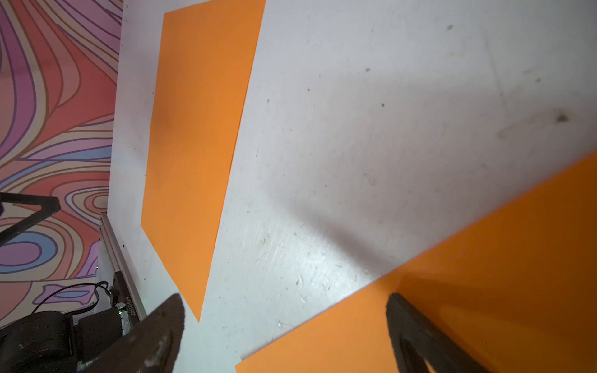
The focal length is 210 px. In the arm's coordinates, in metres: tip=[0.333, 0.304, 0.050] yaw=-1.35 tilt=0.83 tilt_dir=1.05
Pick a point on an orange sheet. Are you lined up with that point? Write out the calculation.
Orange sheet: pixel (502, 285)
Going straight down, the gripper lands at: (330, 279)
Gap right in the image ≈ 0.073 m
Gap up in the image ≈ 0.014 m (measured parallel to the ground, though from here the point appears below the landing spot)
Image right, in the arm's axes = (cos(yaw), sin(yaw)) = (cos(-1.35), sin(-1.35)) = (0.219, -0.976)
Image up, in the arm's axes = (-sin(yaw), cos(yaw)) = (0.976, 0.219)
Move = gap right × image right + gap up × image up = 0.073 × (0.219, -0.976) + 0.014 × (0.976, 0.219) = (0.030, -0.068) m
Target = tip + move = (0.333, 0.304) + (0.030, -0.068) = (0.363, 0.236) m
Length of the move = √(0.030² + (-0.068)²) = 0.074 m
Lined up (within 0.02 m)? 0.074 ≥ 0.02, so no
